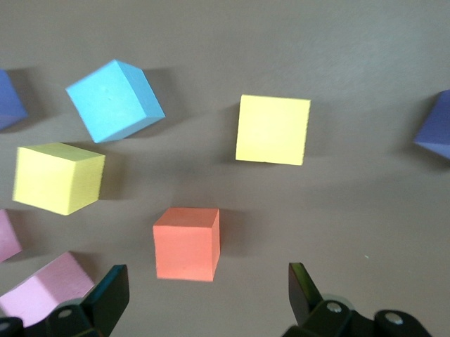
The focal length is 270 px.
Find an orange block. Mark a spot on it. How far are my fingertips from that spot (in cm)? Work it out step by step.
Where the fingertips would meet: at (208, 268), depth ≈ 16.4 cm
Orange block: at (186, 243), depth ≈ 27.7 cm
Forward = object depth - fingertip depth = 27.7 - 16.4 = 11.3 cm
Right of the fingertips ≈ -3.0 cm
Down from the fingertips ≈ 1.6 cm
Distance = √(forward² + right² + down²) = √(11.3² + (-3.0)² + 1.6²) = 11.8 cm
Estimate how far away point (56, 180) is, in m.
0.28
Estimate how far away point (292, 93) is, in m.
0.30
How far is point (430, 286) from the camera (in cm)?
32.4
